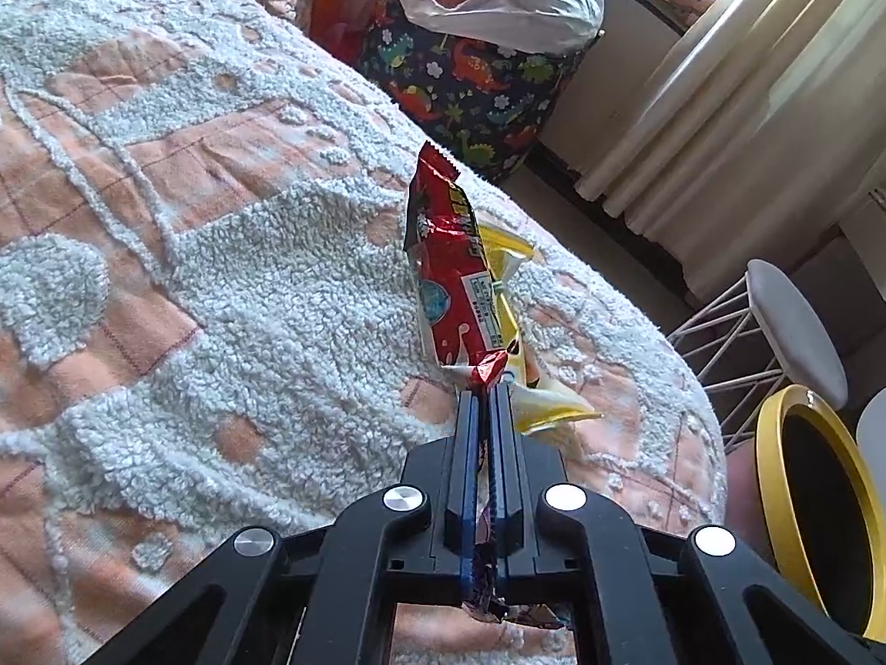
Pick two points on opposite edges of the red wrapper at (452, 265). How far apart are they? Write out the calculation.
Physical size ≈ 2.1 cm
Edges: (418, 274), (484, 257)
Apparent size = √((484 - 418)² + (274 - 257)²) = 68 px
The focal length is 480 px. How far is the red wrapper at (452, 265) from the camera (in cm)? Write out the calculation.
Distance = focal length × physical size / apparent size = 480 × 2.1 / 68 = 14.8 cm
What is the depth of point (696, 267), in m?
1.303
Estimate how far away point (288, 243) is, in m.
0.185
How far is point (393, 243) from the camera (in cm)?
21.6
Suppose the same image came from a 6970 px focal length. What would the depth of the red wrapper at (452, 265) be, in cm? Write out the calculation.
Distance = focal length × physical size / apparent size = 6970 × 2.1 / 68 = 215.2 cm
